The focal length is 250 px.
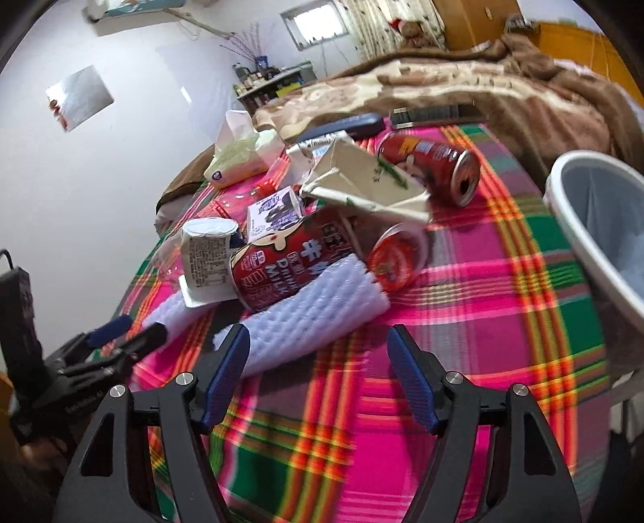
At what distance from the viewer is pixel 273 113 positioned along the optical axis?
3.108 feet

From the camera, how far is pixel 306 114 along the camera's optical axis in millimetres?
776

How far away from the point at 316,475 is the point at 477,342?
0.350 ft

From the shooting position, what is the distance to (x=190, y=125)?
145.7cm

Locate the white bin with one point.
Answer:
[596,225]

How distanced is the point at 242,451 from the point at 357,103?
0.665m

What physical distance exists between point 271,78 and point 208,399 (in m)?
2.612

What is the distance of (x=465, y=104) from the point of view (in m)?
0.271

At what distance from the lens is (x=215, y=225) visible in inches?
7.65

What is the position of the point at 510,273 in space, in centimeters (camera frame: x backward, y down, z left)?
(-11.7, 0.4, -11.8)

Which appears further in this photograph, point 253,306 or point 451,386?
point 253,306

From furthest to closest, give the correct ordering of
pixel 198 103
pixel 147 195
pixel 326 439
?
pixel 198 103 > pixel 147 195 > pixel 326 439

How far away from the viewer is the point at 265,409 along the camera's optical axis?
128 mm

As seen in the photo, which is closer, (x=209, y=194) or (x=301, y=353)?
(x=301, y=353)

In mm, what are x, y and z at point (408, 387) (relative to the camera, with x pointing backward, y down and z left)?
(-83, 46, -36)

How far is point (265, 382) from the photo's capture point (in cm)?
14.1

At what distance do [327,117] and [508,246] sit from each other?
1.694ft

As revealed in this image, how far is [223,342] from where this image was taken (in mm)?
95
